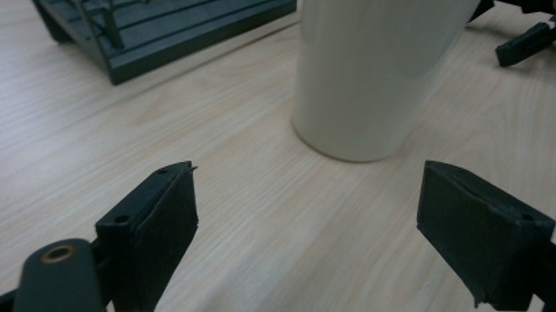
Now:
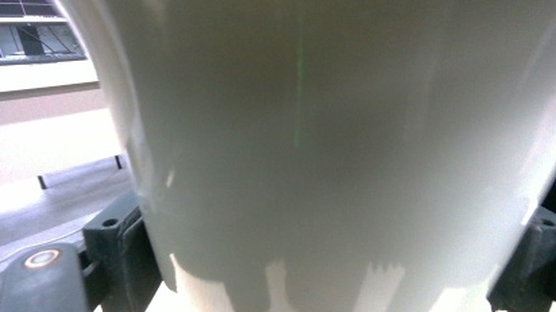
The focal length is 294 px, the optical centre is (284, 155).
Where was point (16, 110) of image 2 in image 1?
out of view
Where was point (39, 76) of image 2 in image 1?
out of view
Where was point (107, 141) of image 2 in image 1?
out of view
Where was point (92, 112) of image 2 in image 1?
out of view
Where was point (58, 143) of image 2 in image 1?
out of view
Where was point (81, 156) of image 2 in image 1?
out of view
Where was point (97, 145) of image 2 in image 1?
out of view
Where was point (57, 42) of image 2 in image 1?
out of view
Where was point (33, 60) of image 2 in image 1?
out of view
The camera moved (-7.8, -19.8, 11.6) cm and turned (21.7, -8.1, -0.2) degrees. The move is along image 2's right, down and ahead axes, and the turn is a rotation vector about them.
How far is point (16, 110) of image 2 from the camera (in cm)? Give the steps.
Match in image 1: out of view, so can't triangulate
Depth ≈ 112.4 cm
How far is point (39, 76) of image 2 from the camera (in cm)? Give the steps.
Match in image 1: out of view, so can't triangulate
Depth ≈ 116.6 cm
